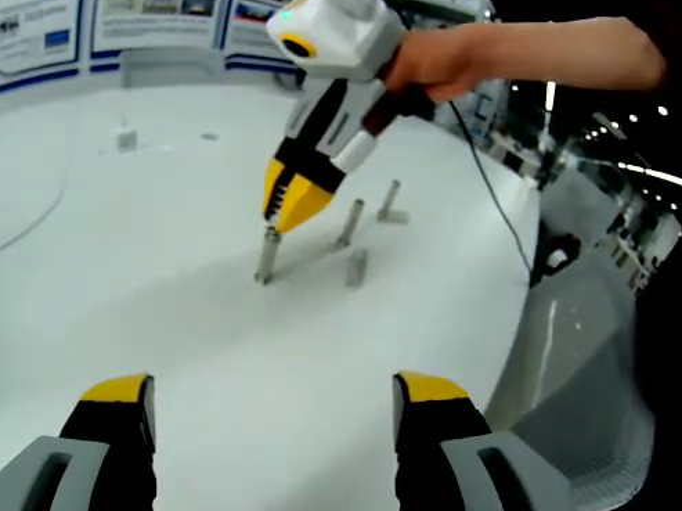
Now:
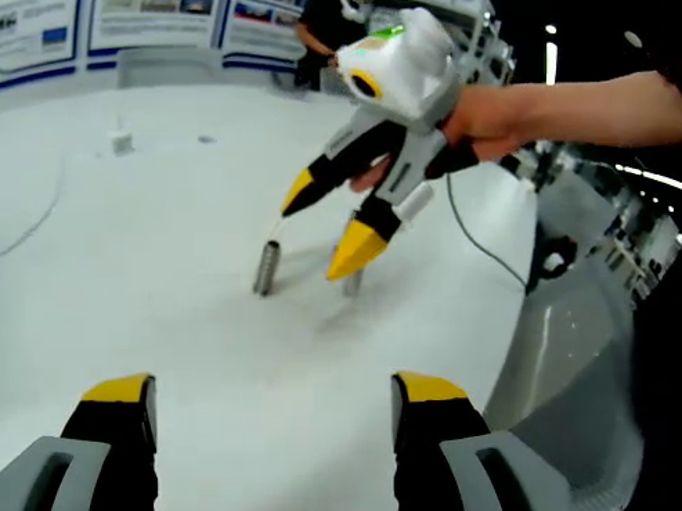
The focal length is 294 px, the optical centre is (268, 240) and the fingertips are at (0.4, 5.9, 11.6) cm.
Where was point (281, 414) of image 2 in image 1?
[283, 406]
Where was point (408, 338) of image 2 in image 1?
[411, 332]
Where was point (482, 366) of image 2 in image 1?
[484, 362]
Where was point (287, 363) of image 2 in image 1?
[288, 353]
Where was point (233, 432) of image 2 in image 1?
[234, 425]
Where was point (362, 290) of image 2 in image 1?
[365, 282]
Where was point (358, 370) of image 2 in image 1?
[362, 362]
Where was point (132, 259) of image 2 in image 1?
[134, 251]
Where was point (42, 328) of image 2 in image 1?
[44, 320]
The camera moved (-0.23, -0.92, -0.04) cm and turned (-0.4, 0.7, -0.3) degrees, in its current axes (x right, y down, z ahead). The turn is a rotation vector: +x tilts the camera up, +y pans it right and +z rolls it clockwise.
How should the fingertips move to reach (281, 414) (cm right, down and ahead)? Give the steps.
In image 1: (283, 406)
Lens distortion: too large to triangulate
Estimated depth ≈ 18.3 cm
Right of the camera ≈ 0.9 cm
Down from the camera ≈ 12.4 cm
Offset = (right, down, depth) − fingertips = (0.9, 12.4, 18.3) − (0.4, 5.9, 11.6) = (0.5, 6.5, 6.7) cm
Would the fingertips close on that exact spot? no
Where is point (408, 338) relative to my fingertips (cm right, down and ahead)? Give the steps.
In image 1: (411, 332)
Lens distortion: too large to triangulate
Estimated depth ≈ 25.6 cm
Right of the camera ≈ 13.9 cm
Down from the camera ≈ 9.7 cm
Offset = (right, down, depth) − fingertips = (13.9, 9.7, 25.6) − (0.4, 5.9, 11.6) = (13.5, 3.8, 14.0) cm
Would the fingertips close on that exact spot? no
